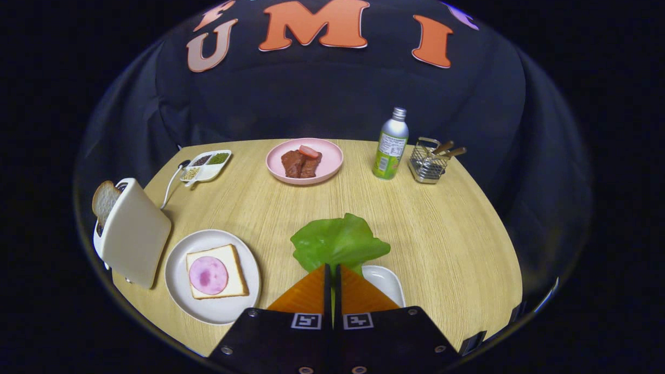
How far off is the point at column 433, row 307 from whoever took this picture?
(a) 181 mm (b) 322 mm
(a)
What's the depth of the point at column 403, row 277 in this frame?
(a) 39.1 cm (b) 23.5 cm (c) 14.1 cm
(b)
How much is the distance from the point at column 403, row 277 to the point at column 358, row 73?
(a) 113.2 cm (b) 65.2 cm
(b)
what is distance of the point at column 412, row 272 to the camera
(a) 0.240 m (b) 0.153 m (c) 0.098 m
(a)
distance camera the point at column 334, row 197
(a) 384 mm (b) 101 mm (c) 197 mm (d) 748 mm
(a)
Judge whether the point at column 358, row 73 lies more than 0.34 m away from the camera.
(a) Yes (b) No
(a)
